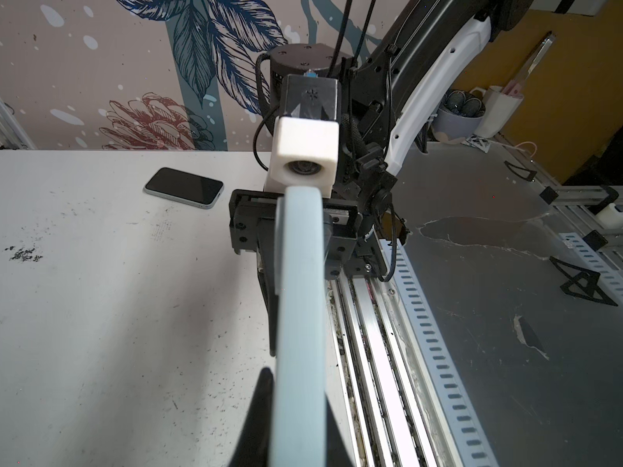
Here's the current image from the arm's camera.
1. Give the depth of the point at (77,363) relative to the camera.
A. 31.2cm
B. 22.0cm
A
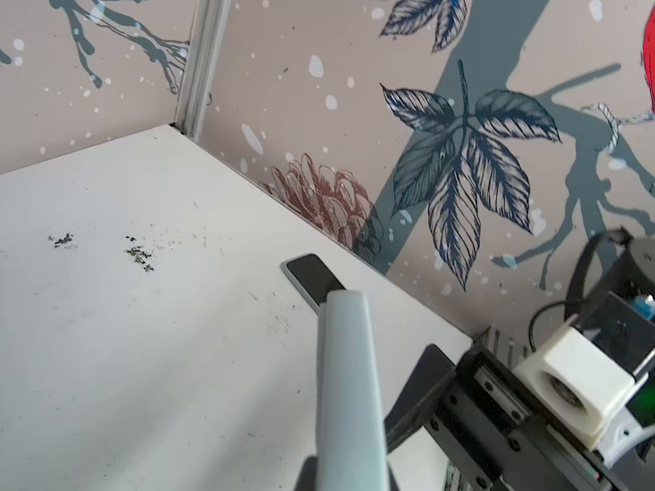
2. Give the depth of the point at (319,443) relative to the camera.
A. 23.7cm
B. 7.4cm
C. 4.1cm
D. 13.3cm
B
